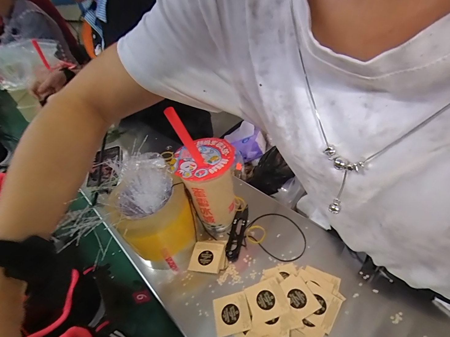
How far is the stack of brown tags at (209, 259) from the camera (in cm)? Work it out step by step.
Endpoints: (190, 257), (225, 257)
Real size ≈ 5.2 cm
Size in the image = 225 − 190 = 35 px
Focal length ≈ 240 px
Depth = focal length × real size ÷ size in the image = 240 × 5.2 ÷ 35 = 35.7 cm
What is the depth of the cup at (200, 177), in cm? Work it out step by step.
Endpoints: (169, 107), (225, 231)
Real size ≈ 19.7 cm
Size in the image = √((225 − 169)² + (231 − 107)²) = 136 px
Depth = focal length × real size ÷ size in the image = 240 × 19.7 ÷ 136 = 34.8 cm
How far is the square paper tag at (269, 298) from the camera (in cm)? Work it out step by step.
Endpoints: (259, 281), (273, 319)
Real size ≈ 5.1 cm
Size in the image = √((273 − 259)² + (319 − 281)²) = 40 px
Depth = focal length × real size ÷ size in the image = 240 × 5.1 ÷ 40 = 30.6 cm
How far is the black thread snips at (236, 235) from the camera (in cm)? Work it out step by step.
Endpoints: (245, 203), (230, 261)
Real size ≈ 9.7 cm
Size in the image = √((245 − 230)² + (261 − 203)²) = 60 px
Depth = focal length × real size ÷ size in the image = 240 × 9.7 ÷ 60 = 38.8 cm
